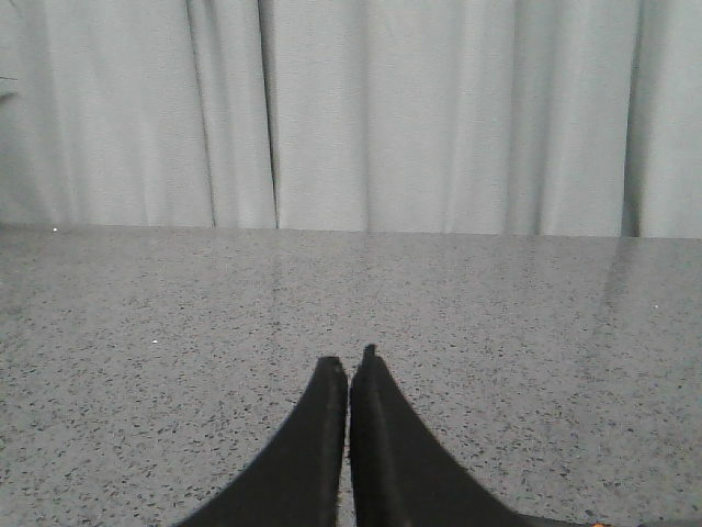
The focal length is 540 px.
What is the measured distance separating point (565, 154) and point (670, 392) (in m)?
0.330

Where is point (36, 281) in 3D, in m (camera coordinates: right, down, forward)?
(-0.264, 0.033, 0.458)

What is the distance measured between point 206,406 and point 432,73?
0.427 m

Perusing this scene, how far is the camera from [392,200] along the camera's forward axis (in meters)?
0.635

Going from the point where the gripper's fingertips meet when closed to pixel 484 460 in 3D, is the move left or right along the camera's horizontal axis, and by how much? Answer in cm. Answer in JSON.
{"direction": "right", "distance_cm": 6.4}

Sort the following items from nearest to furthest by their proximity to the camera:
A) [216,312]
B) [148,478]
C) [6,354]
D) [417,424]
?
[417,424] → [148,478] → [6,354] → [216,312]

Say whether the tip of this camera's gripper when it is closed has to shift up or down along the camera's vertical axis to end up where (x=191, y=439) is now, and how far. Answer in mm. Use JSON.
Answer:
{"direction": "down", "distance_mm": 64}

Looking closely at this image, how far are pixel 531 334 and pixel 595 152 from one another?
300mm

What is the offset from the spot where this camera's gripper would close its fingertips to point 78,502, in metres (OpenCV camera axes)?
(-0.115, 0.077, 0.113)

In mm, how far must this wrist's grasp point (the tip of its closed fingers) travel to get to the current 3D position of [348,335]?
261

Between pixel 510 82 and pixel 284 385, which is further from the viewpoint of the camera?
pixel 510 82

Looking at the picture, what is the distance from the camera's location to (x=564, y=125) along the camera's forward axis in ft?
1.907

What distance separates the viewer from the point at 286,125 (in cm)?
58.0

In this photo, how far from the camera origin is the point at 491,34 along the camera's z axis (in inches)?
21.58

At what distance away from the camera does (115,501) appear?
23.1 centimetres

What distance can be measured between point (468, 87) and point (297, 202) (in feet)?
0.722

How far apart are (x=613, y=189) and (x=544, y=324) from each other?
29.0cm

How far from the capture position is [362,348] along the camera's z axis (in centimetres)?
35.8

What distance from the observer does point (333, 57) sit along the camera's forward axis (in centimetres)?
56.1

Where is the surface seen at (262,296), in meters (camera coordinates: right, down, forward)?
(-0.072, 0.044, 0.435)

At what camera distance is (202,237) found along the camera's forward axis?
0.577 meters

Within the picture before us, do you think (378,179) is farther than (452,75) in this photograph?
Yes

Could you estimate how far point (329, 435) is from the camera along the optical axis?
0.269 feet

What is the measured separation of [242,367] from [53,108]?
0.420 meters

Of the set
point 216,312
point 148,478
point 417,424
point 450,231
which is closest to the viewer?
point 417,424

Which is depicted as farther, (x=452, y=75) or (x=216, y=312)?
(x=452, y=75)

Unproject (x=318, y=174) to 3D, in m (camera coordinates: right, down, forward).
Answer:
(-0.037, -0.075, 0.596)
